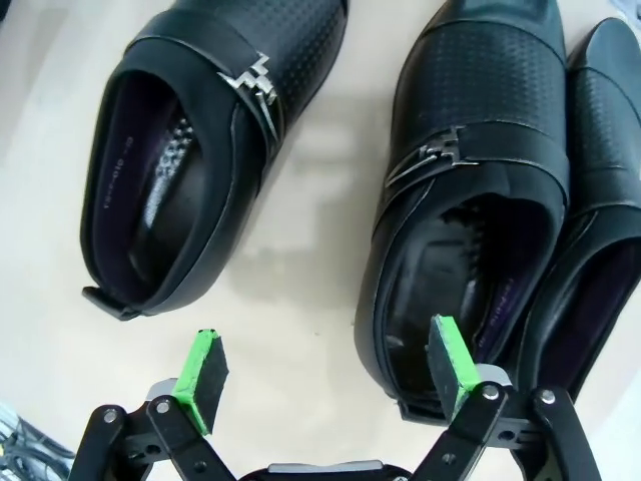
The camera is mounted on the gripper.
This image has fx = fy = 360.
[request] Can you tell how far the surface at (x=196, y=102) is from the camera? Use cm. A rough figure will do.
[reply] 12 cm
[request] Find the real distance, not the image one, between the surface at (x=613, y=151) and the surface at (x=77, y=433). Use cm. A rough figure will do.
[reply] 51 cm
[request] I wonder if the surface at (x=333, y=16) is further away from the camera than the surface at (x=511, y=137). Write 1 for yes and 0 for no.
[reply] 1
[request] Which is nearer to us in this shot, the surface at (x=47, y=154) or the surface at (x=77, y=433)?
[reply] the surface at (x=47, y=154)
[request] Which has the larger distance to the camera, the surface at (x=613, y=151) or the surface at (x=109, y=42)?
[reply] the surface at (x=109, y=42)
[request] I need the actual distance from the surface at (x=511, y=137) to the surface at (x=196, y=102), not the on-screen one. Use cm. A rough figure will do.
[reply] 13 cm
